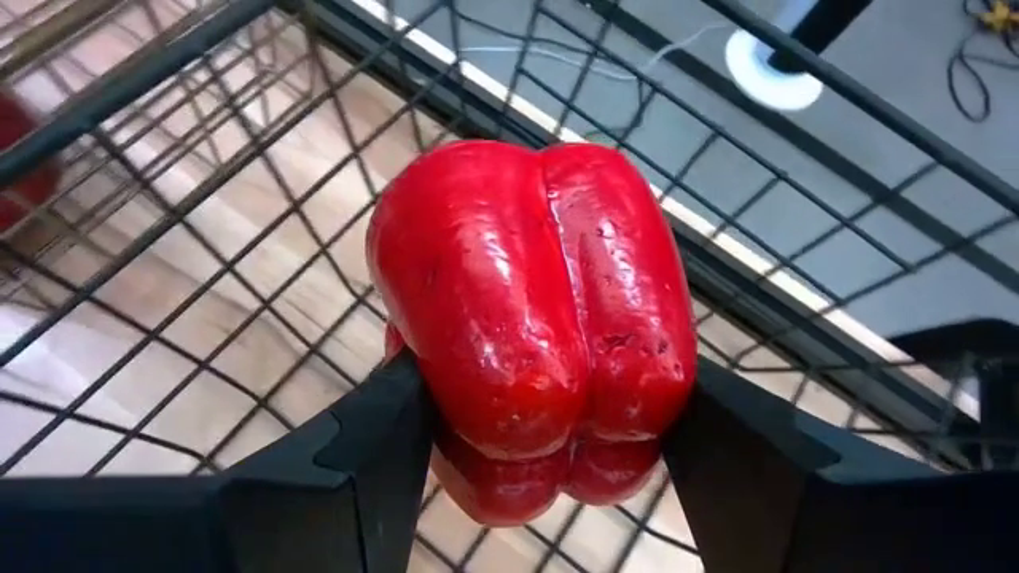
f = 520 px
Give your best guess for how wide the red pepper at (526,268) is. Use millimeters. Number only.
51
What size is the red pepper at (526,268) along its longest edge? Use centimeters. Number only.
7.6
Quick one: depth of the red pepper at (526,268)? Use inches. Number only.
3.6
